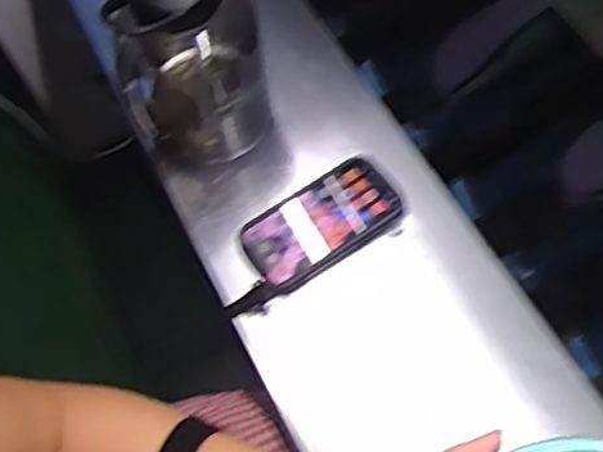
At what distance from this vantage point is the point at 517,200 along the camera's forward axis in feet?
2.478

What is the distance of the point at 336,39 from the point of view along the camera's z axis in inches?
34.81

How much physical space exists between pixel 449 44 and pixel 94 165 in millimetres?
969

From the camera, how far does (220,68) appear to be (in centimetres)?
73.7

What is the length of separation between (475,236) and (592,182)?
157 mm

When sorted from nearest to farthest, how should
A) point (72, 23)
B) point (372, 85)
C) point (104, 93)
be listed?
point (372, 85) < point (72, 23) < point (104, 93)

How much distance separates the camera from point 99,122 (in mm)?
1478

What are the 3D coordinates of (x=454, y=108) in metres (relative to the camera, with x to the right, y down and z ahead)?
(0.172, -0.132, 0.814)

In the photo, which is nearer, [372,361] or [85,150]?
[372,361]

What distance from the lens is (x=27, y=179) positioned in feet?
5.425

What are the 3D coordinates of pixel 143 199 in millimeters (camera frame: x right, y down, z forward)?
(-353, -59, 1638)

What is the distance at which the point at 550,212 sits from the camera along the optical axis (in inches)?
29.31

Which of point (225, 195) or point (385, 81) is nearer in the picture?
point (225, 195)

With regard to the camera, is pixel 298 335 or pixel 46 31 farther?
pixel 46 31

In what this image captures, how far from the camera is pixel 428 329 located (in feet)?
2.185

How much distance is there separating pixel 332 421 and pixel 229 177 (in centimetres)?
26.3

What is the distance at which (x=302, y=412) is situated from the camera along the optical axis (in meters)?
0.674

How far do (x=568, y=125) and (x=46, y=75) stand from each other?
3.242 feet

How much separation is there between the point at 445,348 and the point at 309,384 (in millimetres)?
131

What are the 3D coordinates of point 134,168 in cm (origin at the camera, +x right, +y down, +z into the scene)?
(-36.0, -12.3, 158.0)

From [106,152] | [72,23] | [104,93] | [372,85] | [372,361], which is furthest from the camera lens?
[106,152]

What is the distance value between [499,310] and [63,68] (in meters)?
0.998

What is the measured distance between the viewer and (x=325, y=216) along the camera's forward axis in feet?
2.301
